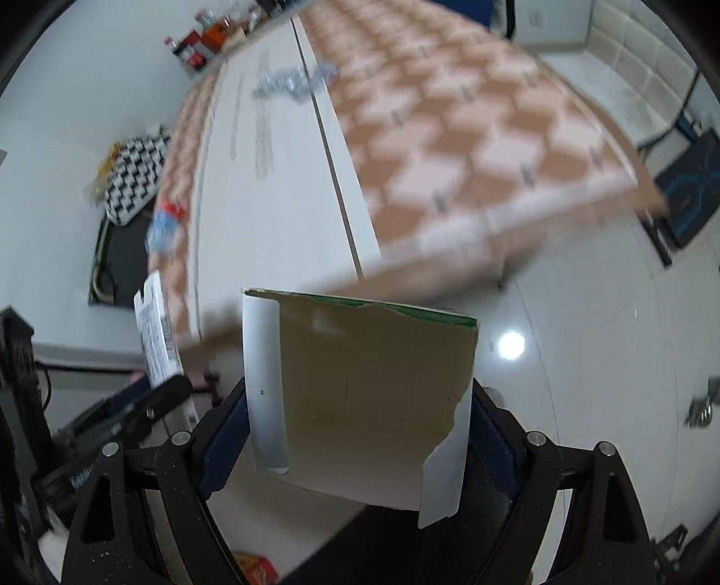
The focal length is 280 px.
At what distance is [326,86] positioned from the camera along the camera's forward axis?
280mm

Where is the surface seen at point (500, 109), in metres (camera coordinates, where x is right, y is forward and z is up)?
(0.131, 0.184, 0.180)

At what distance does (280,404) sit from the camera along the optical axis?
88 mm

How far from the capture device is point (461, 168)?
0.635 ft

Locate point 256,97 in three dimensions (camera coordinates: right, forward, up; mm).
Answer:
(-172, 347, 348)

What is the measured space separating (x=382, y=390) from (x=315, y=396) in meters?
0.02

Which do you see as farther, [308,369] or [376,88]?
[376,88]

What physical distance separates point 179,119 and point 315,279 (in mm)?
729

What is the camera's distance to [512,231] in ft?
0.56

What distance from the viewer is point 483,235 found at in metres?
0.18

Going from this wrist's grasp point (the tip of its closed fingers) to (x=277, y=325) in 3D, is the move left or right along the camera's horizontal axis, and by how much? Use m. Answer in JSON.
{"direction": "left", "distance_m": 0.028}

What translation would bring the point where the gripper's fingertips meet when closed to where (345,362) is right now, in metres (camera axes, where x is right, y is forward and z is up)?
(-0.005, -0.044, 0.018)

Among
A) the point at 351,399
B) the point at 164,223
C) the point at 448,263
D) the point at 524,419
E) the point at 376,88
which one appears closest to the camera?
the point at 351,399

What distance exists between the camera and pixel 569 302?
0.70 meters

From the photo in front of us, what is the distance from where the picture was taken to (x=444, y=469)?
0.261 feet

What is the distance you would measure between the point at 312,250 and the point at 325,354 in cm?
16.6

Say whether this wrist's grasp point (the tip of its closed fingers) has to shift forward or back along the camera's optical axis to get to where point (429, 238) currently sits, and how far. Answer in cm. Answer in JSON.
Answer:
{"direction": "forward", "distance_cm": 6.8}

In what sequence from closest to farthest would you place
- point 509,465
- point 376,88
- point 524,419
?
point 509,465 → point 376,88 → point 524,419

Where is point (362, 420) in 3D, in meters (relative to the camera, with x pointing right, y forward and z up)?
(0.001, 0.085, -0.038)

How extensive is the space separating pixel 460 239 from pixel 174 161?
0.58 m

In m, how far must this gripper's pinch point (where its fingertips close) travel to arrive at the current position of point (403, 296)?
0.09

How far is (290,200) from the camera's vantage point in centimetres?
25.9

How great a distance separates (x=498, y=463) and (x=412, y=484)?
3.1 cm

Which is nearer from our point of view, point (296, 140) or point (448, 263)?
point (448, 263)

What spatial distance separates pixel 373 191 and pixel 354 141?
6.9cm

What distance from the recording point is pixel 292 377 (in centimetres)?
8.8
